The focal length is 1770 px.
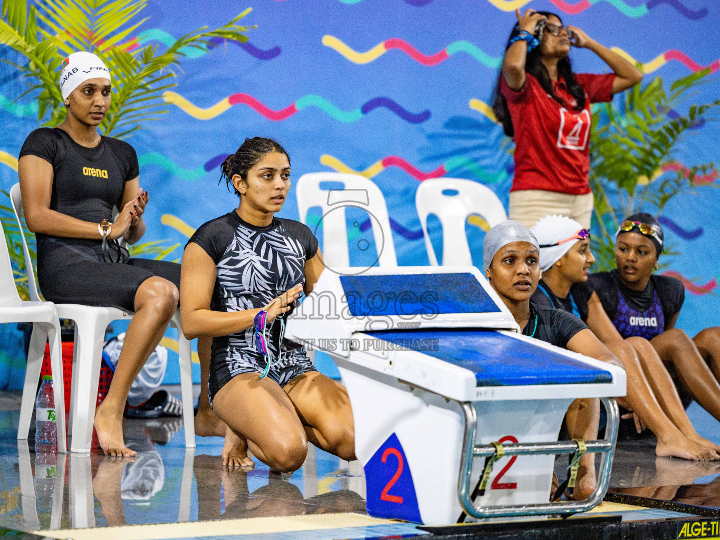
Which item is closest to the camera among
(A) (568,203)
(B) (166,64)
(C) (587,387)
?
(C) (587,387)

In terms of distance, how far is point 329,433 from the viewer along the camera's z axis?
21.5ft

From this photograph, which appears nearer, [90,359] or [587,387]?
[587,387]

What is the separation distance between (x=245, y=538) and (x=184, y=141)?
7.52 metres

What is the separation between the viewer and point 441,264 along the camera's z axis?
41.5ft

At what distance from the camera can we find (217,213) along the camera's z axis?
12.0 metres

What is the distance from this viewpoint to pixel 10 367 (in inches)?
427

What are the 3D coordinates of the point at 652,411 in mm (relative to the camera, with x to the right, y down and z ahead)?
(1330, 641, 8025)

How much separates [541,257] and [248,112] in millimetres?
4289

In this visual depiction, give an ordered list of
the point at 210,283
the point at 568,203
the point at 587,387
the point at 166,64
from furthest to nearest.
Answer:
the point at 568,203 → the point at 166,64 → the point at 210,283 → the point at 587,387

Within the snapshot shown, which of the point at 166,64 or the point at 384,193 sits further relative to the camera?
the point at 384,193

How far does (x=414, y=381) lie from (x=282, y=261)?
2.49 m

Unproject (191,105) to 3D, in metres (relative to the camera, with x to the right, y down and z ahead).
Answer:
(-1.12, -1.10, 11.73)

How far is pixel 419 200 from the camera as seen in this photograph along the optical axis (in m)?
10.1

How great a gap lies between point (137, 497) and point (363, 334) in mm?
1186

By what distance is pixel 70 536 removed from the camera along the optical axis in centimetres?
437

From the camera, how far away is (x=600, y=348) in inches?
234

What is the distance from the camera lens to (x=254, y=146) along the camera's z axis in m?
6.77

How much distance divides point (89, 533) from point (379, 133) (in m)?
8.69

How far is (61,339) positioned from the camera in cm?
818

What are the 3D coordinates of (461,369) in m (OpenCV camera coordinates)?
(0.24, 0.24, 4.19)

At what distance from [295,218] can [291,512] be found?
7.29 metres

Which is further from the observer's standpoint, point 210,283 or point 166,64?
point 166,64
